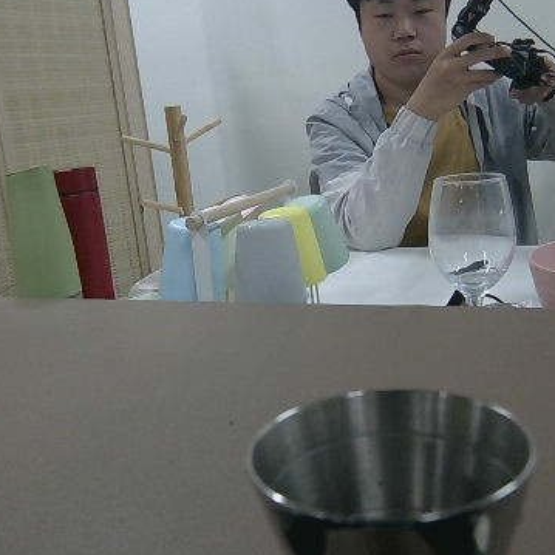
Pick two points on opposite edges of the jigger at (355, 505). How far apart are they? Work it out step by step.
True size ~ 3.9 cm
Edge pixels: (265, 505), (520, 505)
Size in the image = 520 - 265 = 255 px
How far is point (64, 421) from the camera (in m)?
0.43
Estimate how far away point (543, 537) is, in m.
0.28
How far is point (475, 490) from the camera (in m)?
0.13
